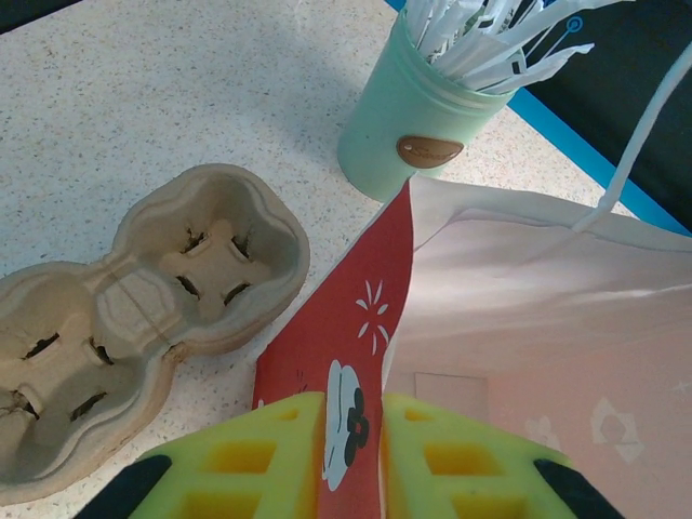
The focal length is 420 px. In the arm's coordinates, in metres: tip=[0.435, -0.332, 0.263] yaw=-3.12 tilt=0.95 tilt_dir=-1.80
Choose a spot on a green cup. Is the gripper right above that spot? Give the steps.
Green cup: at (414, 119)
Spot straight below the gripper: (323, 420)
Error right in the picture ≈ 0.093 m
Error up in the picture ≈ 0.226 m
Picture right, in the arm's axes = (cos(yaw), sin(yaw)) = (cos(-3.12), sin(-3.12)) = (-1.000, -0.022)
Picture up, in the arm's axes = (-sin(yaw), cos(yaw)) = (0.022, -1.000)
Move = error right × picture right + error up × picture up = 0.093 × (-1.000, -0.022) + 0.226 × (0.022, -1.000) = (-0.088, -0.228) m
New position = tip + move = (0.435, -0.332) + (-0.088, -0.228) = (0.347, -0.560) m
Length of the move = √((-0.088)² + (-0.228)²) = 0.244 m
Lined up (within 0.02 m)? 0.244 ≥ 0.02, so no
